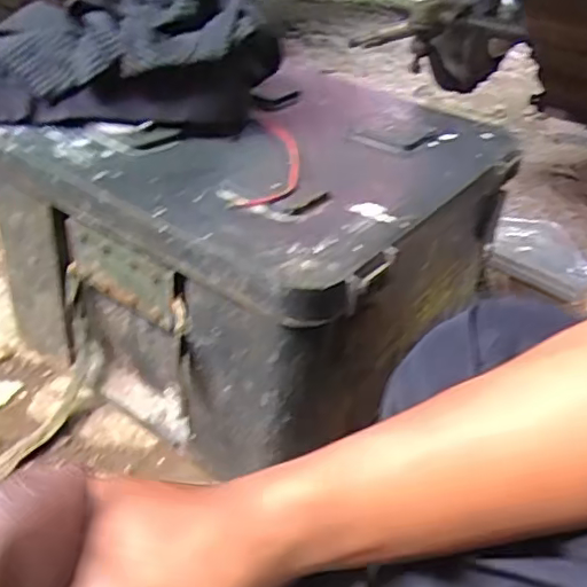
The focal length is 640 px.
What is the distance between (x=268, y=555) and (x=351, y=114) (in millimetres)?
481

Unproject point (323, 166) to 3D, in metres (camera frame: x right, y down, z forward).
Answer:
(0.025, -0.106, 0.541)

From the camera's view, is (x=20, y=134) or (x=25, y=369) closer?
(x=20, y=134)

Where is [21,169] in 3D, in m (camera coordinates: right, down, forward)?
(-0.204, -0.093, 0.487)

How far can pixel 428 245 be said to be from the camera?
53.1 cm

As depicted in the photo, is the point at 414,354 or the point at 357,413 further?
the point at 357,413

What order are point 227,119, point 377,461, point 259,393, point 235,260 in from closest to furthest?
point 377,461 < point 235,260 < point 259,393 < point 227,119

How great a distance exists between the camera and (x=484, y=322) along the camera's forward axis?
0.375 meters

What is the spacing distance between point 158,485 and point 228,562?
4.3 centimetres

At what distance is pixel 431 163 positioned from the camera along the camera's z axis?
1.874 feet

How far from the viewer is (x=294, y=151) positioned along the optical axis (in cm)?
53.3

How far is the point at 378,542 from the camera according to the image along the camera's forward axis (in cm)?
26.0

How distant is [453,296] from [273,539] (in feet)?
1.483

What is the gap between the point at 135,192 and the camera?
1.520 feet

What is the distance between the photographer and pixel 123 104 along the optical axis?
1.728ft

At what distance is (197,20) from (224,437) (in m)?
0.344

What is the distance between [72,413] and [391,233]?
336 millimetres

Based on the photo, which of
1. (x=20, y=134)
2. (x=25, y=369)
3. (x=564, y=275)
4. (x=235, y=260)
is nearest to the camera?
(x=235, y=260)

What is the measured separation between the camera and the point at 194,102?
21.30 inches

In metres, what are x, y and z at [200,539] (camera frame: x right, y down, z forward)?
(-0.036, 0.094, 0.242)

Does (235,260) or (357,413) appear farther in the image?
(357,413)

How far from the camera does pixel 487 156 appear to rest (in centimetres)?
58.5

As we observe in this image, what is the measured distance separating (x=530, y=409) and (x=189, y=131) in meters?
0.386
